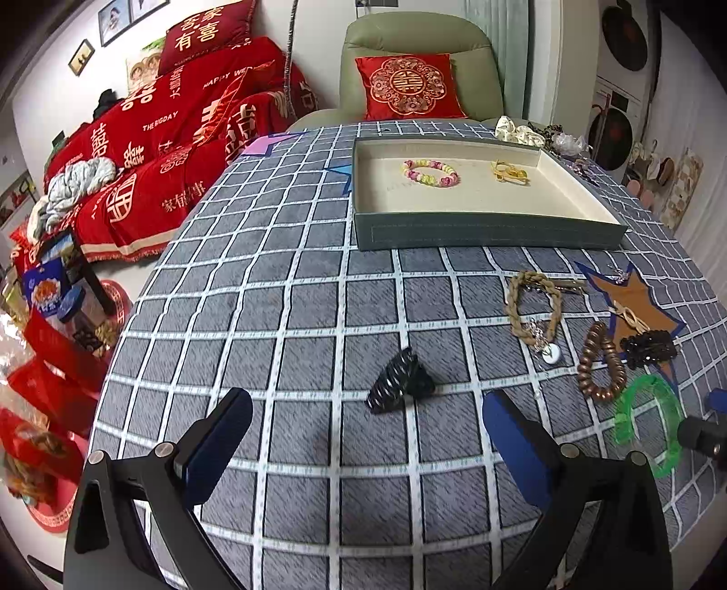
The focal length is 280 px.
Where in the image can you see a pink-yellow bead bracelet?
(430, 173)

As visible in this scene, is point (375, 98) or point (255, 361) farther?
point (375, 98)

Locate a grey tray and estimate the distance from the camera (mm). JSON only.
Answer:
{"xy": [491, 234], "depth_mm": 208}

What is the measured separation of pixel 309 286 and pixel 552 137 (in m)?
0.580

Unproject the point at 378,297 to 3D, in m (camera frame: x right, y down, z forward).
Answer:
(0.008, -0.009, 0.189)

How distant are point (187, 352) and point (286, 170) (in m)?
0.288

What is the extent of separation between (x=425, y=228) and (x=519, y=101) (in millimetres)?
1424

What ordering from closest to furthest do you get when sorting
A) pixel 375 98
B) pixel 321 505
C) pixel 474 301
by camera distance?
pixel 321 505 → pixel 474 301 → pixel 375 98

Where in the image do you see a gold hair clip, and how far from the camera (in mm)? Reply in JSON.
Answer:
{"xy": [509, 173], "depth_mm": 305}

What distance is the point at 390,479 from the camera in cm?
11.8

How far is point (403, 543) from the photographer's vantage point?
3.81 inches

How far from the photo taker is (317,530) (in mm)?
103

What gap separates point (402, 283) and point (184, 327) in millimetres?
169

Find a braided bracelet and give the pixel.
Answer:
(533, 304)

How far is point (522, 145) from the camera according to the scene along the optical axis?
1.046 ft

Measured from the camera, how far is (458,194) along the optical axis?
0.879 ft

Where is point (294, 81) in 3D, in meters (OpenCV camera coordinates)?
(-0.389, -1.229, 1.091)

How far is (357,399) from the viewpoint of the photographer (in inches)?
5.77

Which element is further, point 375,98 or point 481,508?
point 375,98

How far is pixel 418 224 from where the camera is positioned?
0.202 metres

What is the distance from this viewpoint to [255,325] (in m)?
0.182
